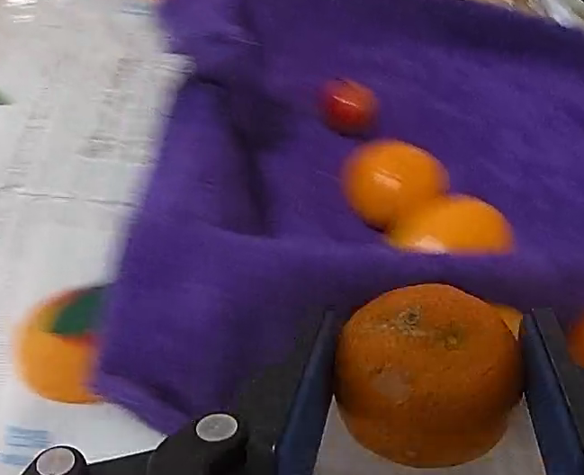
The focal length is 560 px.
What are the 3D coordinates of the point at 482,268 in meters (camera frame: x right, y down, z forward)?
(0.055, 0.010, 0.154)

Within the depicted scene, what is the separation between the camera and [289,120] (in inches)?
9.29

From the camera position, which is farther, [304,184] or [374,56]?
[374,56]

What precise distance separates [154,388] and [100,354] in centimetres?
1.9

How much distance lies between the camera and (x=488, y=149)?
25.1cm

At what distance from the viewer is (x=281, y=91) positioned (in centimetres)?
25.0

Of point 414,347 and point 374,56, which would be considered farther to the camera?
point 374,56

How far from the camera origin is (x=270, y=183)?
0.683 ft

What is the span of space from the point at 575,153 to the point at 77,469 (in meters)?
0.275

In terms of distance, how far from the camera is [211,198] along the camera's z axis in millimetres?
154

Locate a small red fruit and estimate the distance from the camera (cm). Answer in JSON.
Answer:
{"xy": [350, 104], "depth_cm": 22.6}

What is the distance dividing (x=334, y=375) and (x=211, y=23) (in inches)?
6.50

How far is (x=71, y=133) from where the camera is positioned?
8.37 inches

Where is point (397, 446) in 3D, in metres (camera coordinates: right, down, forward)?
(0.019, 0.041, 0.102)

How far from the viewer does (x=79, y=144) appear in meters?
0.210

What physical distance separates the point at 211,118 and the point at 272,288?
0.221 ft

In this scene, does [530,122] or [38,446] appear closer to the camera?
[38,446]

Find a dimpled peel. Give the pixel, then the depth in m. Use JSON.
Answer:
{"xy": [427, 389], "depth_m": 0.098}

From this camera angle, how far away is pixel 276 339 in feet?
0.474
